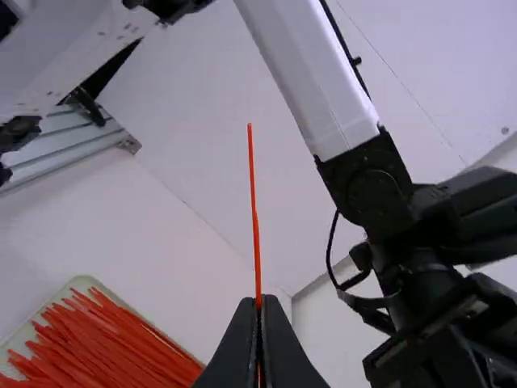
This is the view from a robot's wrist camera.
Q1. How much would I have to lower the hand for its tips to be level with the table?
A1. 362 mm.

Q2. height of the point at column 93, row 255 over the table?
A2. 0 mm.

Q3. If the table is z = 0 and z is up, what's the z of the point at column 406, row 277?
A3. 383 mm.

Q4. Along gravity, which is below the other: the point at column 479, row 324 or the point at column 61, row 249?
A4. The point at column 61, row 249.

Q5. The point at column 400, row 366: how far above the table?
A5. 350 mm.

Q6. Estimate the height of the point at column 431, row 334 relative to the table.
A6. 378 mm.

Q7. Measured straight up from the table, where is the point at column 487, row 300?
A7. 413 mm.

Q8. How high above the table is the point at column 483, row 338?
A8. 398 mm.

